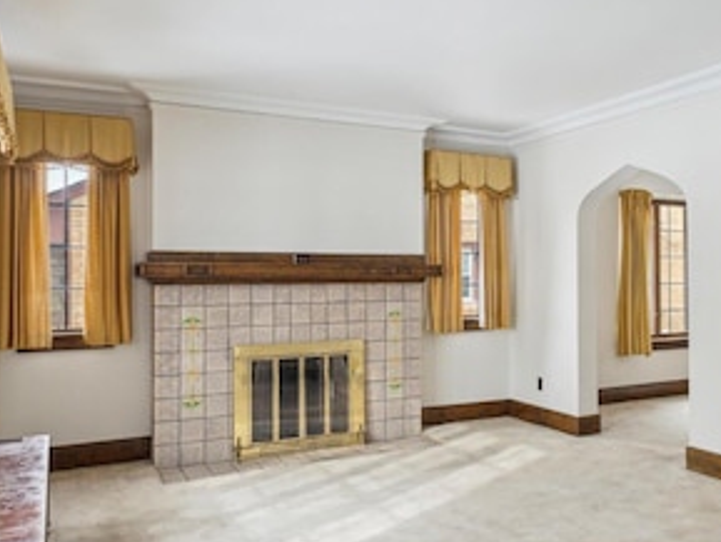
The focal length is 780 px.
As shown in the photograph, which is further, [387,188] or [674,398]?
[674,398]

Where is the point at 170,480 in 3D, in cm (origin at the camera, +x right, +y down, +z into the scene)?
(-118, 136, 548)

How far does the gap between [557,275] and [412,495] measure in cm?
257

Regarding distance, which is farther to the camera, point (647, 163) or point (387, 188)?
point (387, 188)

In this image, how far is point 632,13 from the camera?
12.3 feet

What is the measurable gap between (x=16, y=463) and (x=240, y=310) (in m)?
2.37

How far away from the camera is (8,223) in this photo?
5.67 metres

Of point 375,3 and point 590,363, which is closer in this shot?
point 375,3

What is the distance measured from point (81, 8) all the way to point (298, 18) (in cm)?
105

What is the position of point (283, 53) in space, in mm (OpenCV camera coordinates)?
(-426, -1293, 4844)

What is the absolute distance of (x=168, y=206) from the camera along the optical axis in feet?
19.6

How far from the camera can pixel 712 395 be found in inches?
188

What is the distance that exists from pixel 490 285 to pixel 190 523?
3.42 m

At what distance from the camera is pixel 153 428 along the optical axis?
235 inches

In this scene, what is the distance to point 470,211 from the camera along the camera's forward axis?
7.10m

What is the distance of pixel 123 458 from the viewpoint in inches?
237

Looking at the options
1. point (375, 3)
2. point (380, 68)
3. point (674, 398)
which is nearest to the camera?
point (375, 3)

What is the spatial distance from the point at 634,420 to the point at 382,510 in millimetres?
3249

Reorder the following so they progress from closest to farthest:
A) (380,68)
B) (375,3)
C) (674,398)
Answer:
(375,3), (380,68), (674,398)

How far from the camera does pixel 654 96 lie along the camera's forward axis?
17.1 feet

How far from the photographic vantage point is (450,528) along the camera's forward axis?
413cm

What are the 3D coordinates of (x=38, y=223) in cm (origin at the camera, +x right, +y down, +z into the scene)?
(-206, -32, 574)

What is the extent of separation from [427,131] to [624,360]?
128 inches
